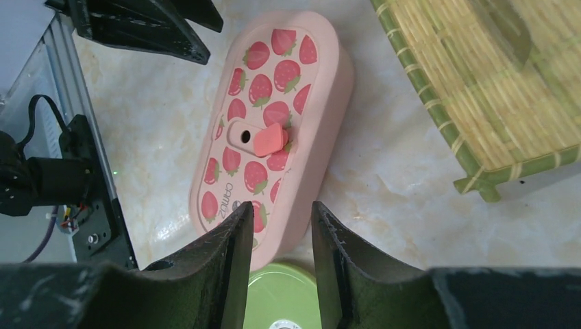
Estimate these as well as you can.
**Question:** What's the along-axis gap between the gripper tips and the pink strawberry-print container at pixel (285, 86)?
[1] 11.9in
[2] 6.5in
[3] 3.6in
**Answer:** 3

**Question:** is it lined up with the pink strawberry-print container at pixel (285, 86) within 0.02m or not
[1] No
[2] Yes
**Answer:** 2

